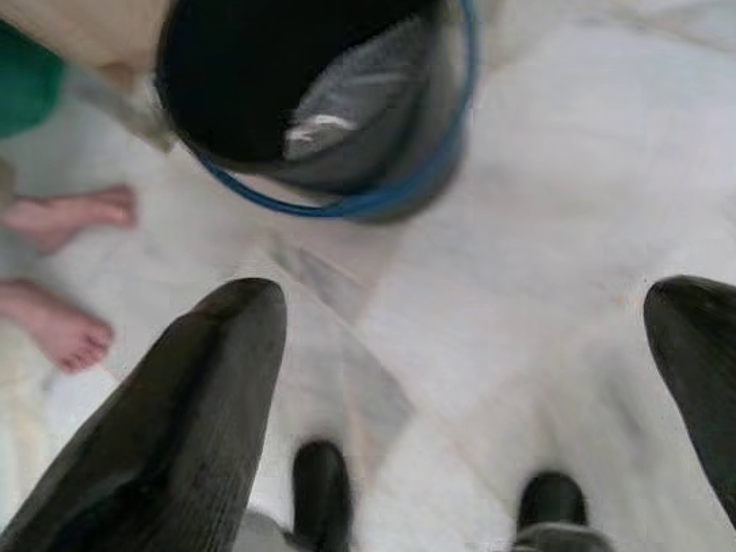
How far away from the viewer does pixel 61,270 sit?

901 mm.

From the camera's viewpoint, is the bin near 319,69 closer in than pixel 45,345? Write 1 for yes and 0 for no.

1

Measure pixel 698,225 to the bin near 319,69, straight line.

Around 483 mm.

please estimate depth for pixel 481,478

The depth is 636 mm.

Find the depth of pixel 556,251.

Roughly 644 mm from the viewpoint.

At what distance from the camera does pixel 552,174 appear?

I'd say 658 mm.

